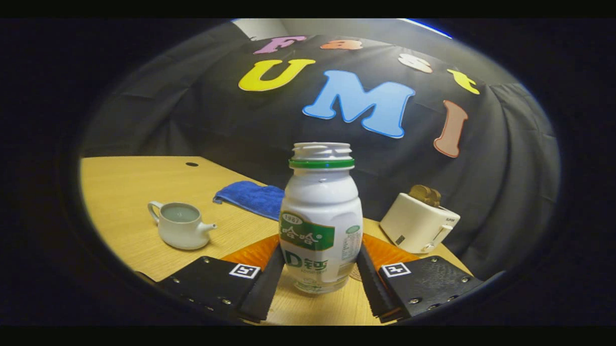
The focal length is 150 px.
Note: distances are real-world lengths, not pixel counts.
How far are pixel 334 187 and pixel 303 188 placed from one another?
0.018m

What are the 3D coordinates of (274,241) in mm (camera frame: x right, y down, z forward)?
(-29, 66, 117)

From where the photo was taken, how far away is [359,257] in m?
0.097

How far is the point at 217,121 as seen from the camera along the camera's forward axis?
573mm

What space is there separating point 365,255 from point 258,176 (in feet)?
1.728

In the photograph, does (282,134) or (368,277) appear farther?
(282,134)

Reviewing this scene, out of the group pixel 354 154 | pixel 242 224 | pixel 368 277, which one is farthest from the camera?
pixel 354 154

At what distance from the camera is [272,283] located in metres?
0.074

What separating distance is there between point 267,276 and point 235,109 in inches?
27.03

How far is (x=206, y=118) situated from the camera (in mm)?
554

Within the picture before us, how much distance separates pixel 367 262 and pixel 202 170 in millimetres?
611

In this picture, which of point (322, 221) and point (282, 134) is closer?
point (322, 221)

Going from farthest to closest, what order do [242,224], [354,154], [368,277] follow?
[354,154], [242,224], [368,277]

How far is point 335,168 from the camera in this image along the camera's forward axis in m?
0.085

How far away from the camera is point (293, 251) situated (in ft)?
0.301

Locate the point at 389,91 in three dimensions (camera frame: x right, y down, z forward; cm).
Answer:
(30.4, -36.1, 41.6)

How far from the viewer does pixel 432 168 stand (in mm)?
417

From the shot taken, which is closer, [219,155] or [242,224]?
[242,224]

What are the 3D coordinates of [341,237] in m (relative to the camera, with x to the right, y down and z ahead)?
(0.021, 0.045, 0.084)

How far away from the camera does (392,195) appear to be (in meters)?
0.464

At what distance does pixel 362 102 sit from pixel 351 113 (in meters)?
0.067

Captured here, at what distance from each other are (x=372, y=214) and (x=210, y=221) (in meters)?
0.497

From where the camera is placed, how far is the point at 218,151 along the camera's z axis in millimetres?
595
